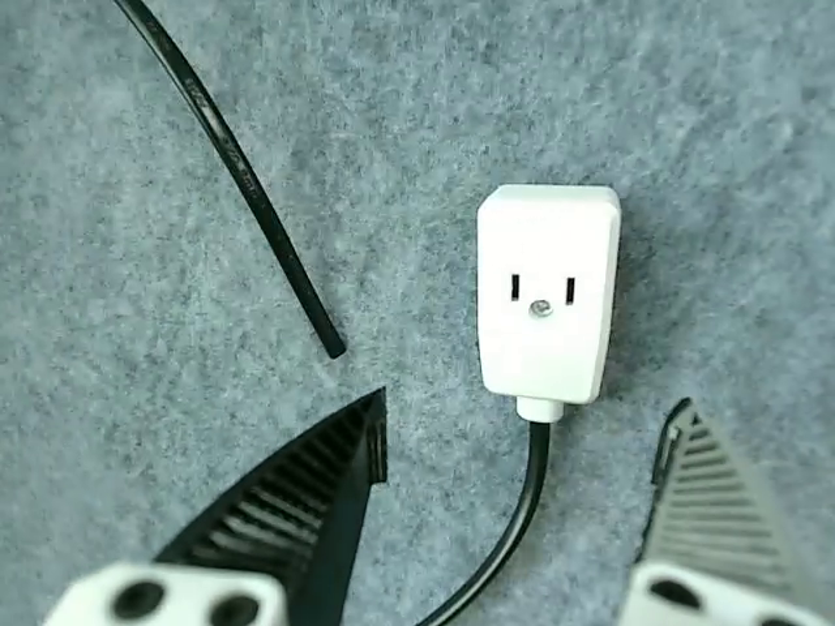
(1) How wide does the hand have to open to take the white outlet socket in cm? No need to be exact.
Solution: Around 3 cm.
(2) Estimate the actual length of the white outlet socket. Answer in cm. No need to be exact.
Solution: Around 6 cm.
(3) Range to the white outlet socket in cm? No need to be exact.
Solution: Around 13 cm.
